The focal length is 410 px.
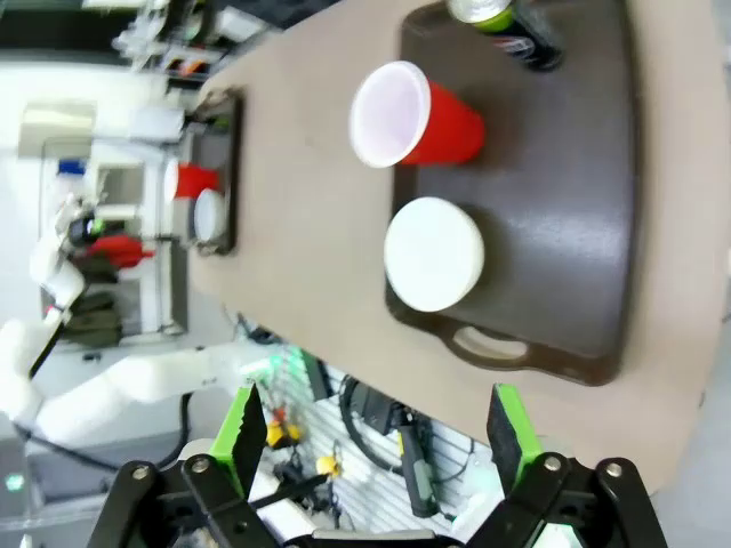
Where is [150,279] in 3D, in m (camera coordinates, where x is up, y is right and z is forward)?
(0.038, -2.406, 4.085)

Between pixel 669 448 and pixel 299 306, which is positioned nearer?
pixel 669 448

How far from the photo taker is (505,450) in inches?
4.29

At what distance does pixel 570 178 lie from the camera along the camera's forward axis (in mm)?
343

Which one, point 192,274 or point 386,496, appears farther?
point 192,274

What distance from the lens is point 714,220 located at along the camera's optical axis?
0.249 m

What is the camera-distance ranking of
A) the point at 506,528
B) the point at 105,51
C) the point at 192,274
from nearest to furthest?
the point at 506,528, the point at 192,274, the point at 105,51

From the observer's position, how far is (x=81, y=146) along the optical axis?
123.80 inches

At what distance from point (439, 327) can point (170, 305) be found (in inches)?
176.07

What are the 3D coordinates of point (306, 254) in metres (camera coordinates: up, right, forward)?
(0.047, -0.105, 0.672)

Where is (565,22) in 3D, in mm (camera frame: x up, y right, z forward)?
(254, 190, 317)

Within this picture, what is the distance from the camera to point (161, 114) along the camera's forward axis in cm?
355.8

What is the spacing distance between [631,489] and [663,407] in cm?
29.6

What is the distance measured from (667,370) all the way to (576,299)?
0.109 metres

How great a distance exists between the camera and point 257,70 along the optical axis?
76.8 cm

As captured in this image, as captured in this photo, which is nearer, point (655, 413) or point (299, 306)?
point (655, 413)

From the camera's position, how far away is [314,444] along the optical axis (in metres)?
0.974

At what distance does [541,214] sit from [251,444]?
13.46 inches

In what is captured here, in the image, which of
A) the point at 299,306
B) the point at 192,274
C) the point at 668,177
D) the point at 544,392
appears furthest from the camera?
the point at 192,274

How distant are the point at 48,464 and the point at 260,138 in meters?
4.635

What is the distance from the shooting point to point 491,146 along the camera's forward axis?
402 mm

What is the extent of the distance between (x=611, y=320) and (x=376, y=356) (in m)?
0.325

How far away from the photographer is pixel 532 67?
13.79 inches
